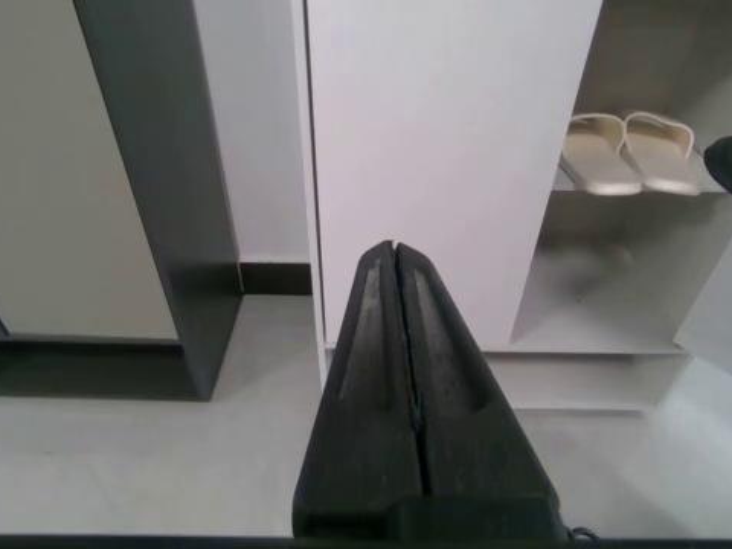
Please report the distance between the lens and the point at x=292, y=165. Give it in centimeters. Roughly 77.2 cm.
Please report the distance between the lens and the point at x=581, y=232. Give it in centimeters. Roughly 80.5 cm.
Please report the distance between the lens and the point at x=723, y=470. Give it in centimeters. Roughly 67.5 cm.
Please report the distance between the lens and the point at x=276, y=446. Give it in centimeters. Roughly 68.5 cm.
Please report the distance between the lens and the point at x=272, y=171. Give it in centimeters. Roughly 78.2 cm.
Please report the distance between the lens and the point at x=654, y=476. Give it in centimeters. Roughly 66.7 cm.
